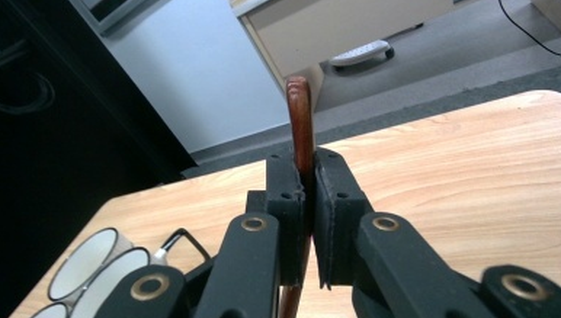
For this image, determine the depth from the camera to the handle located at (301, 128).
About 92 mm.

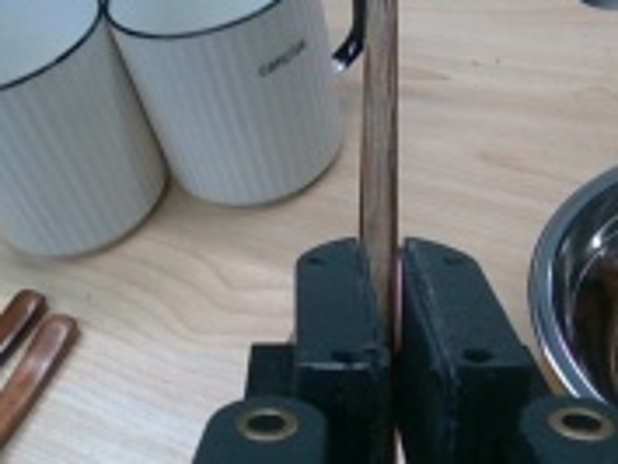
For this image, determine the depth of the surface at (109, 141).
About 319 mm.

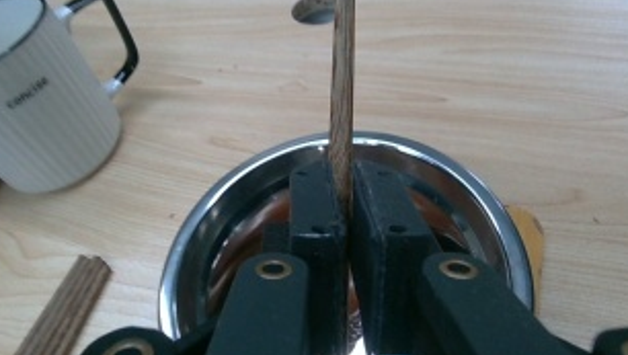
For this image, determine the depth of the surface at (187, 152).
About 288 mm.

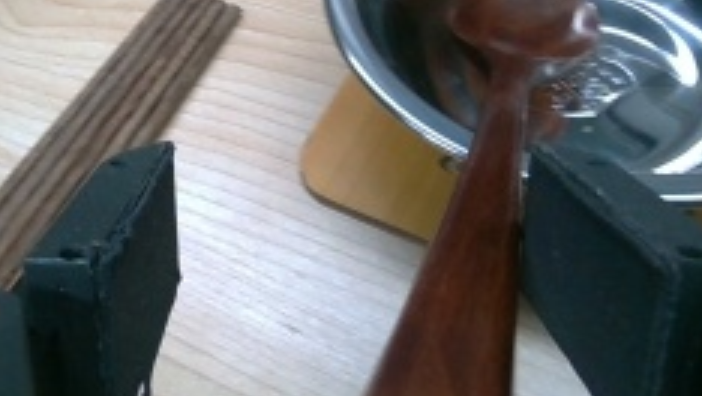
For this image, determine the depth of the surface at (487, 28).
About 181 mm.

